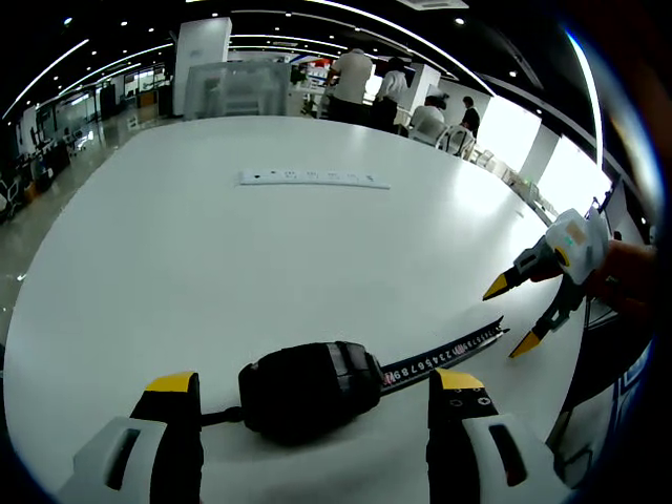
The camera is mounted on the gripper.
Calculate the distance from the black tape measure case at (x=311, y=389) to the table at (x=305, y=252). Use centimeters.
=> About 18.1 centimetres.
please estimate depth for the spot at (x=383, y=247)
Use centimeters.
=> About 29.0 centimetres.
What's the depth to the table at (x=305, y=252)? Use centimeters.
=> About 25.4 centimetres.
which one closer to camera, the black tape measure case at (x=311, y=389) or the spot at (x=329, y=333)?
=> The black tape measure case at (x=311, y=389).
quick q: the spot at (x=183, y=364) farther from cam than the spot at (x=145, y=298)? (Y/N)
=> N.
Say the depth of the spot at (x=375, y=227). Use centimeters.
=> About 31.5 centimetres.
